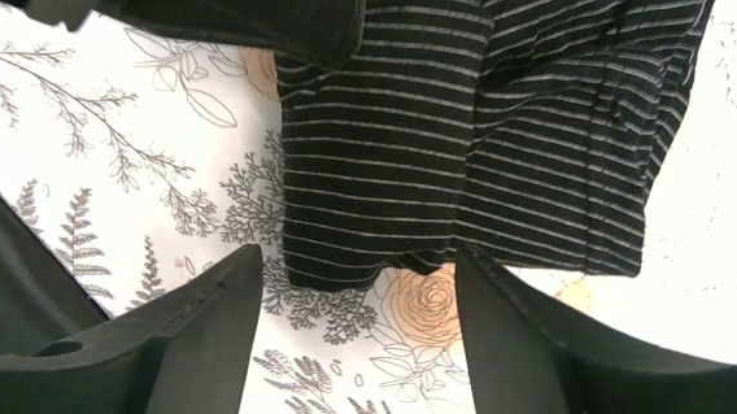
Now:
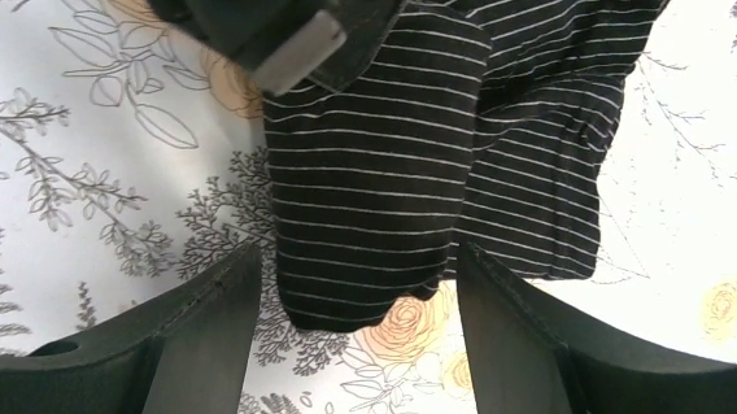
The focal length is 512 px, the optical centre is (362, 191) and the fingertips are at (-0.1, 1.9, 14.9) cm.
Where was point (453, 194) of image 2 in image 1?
[447, 167]
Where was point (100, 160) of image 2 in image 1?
[160, 135]
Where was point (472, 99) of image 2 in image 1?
[464, 73]
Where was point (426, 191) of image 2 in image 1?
[411, 161]
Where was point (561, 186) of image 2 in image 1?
[594, 170]
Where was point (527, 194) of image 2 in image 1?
[553, 177]
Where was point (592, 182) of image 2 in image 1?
[633, 167]
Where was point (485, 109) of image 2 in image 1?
[487, 85]
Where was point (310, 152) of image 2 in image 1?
[305, 124]
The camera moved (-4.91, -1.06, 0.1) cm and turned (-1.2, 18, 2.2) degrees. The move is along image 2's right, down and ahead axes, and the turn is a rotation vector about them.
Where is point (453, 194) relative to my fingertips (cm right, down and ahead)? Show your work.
In image 1: (447, 167)
Lens distortion: small
Corrected for the turn = (447, 167) rotated by (1.2, -18, -2.2) degrees = (284, 156)
Disparity in x = 284 - 453 = -169 px
Pixels from centre = 284 - 362 = -78 px
Depth = (focal length * move right - pixels from centre * move ahead) / disparity = (512 * (-4.91) - (-78) * 0.1) / (-169) = (-2513.92 - (-7.8)) / (-169) = -2506.12 / (-169) = 14.8 cm
Right of the camera = (x - centre x) * depth / focal length = (453 - 362) * 14.8 / 512 = 2.6 cm
Down from the camera = (y - centre y) * depth / focal length = (194 - 191) * 14.8 / 512 = 0.1 cm
From the fingertips = (right, down, depth) - fingertips = (2.6, 0.1, 14.8) - (-0.1, 1.9, 14.9) = (2.7, -1.8, -0.1) cm
Between the fingers? maybe
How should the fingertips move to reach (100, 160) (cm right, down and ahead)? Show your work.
In image 1: (160, 135)
Lens distortion: small
Corrected for the turn = (160, 135) rotated by (1.2, -18, -2.2) degrees = (-64, 124)
Disparity in x = -64 - 100 = -164 px
Pixels from centre = -64 - 362 = -426 px
Depth = (focal length * move right - pixels from centre * move ahead) / disparity = (512 * (-4.91) - (-426) * 0.1) / (-164) = (-2513.92 - (-42.6)) / (-164) = -2471.32 / (-164) = 15.1 cm
Right of the camera = (x - centre x) * depth / focal length = (100 - 362) * 15.1 / 512 = -7.7 cm
Down from the camera = (y - centre y) * depth / focal length = (160 - 191) * 15.1 / 512 = -0.9 cm
From the fingertips = (right, down, depth) - fingertips = (-7.7, -0.9, 15.1) - (-0.1, 1.9, 14.9) = (-7.6, -2.8, 0.2) cm
Between the fingers? no
